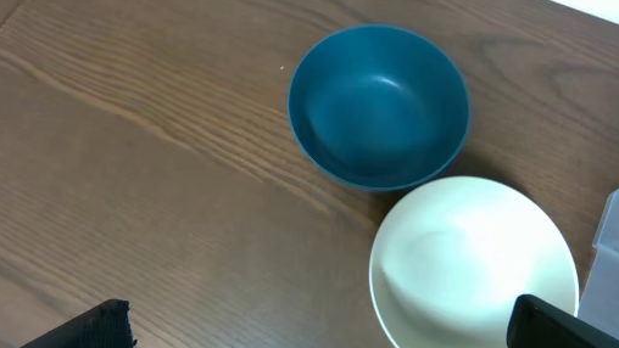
Looking down the gripper's axis, the fingertips are behind the white bowl at pixel 470,250 by twenty-four centimetres.
In this image, the white bowl at pixel 470,250 sits on the gripper's right.
The lateral shift required before the jaws line up with the blue bowl at pixel 378,97 is seven centimetres to the right.
The blue bowl at pixel 378,97 lies ahead of the gripper tips, along the gripper axis, by thirty-six centimetres.
